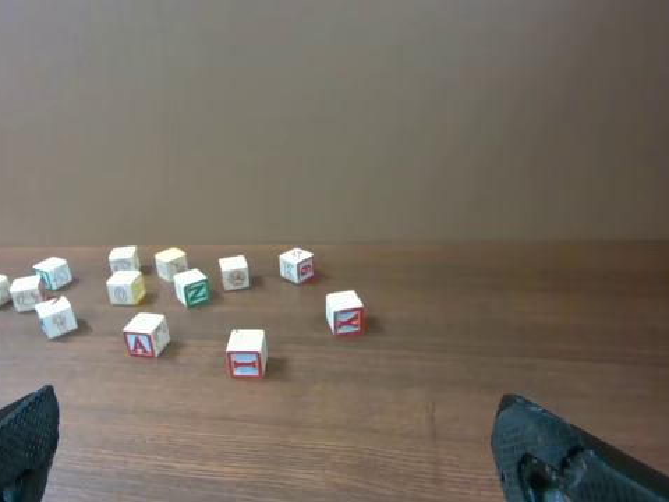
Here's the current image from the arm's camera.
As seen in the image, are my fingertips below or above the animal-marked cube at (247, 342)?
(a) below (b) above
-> a
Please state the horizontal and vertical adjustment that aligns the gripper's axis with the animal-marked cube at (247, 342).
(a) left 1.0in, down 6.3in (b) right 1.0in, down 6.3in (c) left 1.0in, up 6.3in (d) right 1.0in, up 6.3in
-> a
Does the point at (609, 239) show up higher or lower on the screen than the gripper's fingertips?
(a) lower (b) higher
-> b
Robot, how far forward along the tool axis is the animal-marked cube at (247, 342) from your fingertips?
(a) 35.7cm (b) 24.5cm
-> b
